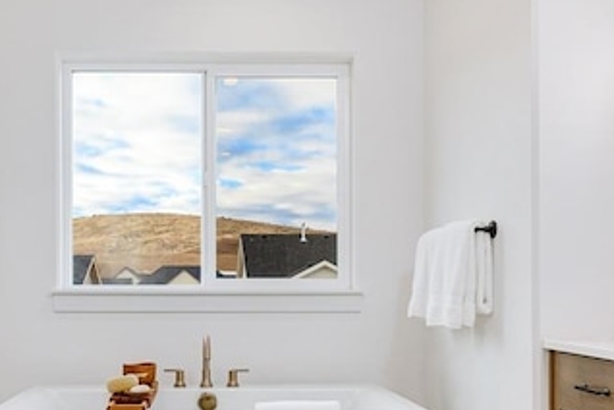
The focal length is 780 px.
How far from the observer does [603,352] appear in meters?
2.26

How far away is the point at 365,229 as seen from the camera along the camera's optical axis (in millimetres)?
3813

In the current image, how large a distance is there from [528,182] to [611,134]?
30cm

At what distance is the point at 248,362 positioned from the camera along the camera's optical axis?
143 inches

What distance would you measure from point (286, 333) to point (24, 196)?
4.65ft

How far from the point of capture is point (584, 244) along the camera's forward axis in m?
2.64

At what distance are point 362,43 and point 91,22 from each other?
1.30 m

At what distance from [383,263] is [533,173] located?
1274mm

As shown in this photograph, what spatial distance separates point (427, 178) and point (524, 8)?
117cm

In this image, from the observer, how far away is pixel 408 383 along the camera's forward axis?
12.4 feet

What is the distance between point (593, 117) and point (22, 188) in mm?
2446

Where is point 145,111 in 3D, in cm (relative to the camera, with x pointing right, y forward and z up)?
(-80, 385, 47)

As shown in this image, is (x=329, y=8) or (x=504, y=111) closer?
(x=504, y=111)

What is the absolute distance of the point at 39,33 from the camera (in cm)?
366

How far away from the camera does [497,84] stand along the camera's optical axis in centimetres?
298

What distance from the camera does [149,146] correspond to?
3838mm

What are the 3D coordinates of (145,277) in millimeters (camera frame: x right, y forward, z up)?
(-792, 3737, -354)

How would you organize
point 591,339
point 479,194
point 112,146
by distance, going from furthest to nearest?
point 112,146
point 479,194
point 591,339

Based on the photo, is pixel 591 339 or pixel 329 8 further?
pixel 329 8

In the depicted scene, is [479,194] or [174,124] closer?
[479,194]

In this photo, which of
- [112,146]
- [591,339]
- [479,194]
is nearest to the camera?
[591,339]

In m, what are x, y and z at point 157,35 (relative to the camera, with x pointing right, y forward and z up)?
(-0.72, 3.73, 0.80)

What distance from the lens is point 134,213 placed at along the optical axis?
3777 mm
